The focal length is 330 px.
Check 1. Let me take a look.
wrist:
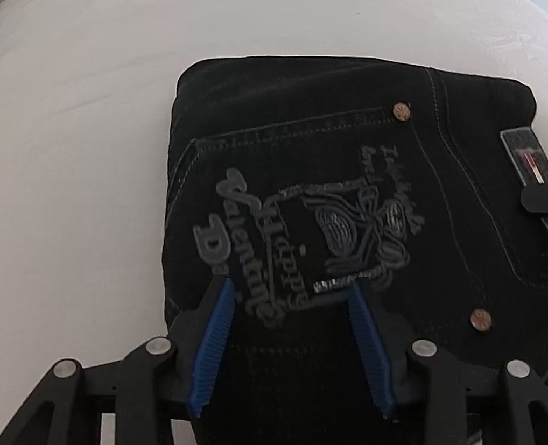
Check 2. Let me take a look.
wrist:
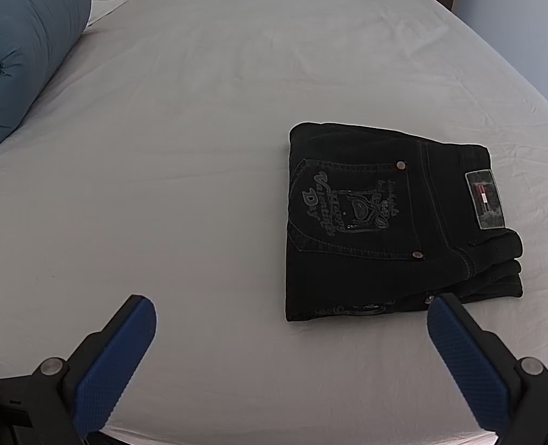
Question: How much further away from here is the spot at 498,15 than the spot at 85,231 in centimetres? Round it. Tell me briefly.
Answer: 99 centimetres.

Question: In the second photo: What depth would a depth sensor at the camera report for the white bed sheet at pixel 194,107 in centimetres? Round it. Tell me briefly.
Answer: 53 centimetres.

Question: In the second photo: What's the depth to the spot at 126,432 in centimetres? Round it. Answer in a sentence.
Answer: The camera is 24 centimetres from the spot at 126,432.

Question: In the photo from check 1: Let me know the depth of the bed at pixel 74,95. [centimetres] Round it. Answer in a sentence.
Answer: It's roughly 25 centimetres from the lens.

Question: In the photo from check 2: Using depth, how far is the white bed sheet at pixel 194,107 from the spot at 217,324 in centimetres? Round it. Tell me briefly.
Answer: ~38 centimetres

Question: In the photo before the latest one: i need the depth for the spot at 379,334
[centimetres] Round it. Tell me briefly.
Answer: Close to 9 centimetres.

